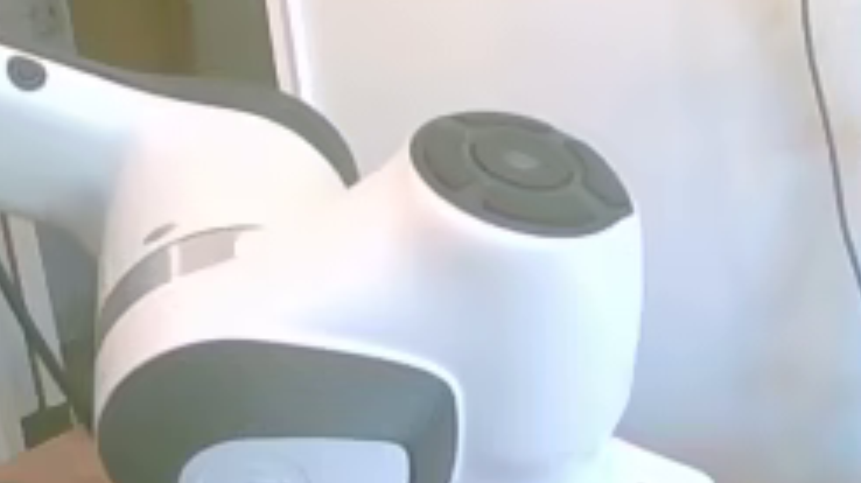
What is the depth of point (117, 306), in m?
0.43
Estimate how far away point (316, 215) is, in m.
0.42
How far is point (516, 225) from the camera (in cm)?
39.1
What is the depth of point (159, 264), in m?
0.43
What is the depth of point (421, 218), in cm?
39.7
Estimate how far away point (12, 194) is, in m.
0.48
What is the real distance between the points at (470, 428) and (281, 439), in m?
0.06
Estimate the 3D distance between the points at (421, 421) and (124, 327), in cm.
9.6
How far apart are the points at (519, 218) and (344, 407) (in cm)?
7.4
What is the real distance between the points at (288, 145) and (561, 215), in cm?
12.6
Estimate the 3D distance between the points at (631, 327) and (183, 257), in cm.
14.1
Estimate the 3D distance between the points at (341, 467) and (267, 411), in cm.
3.0
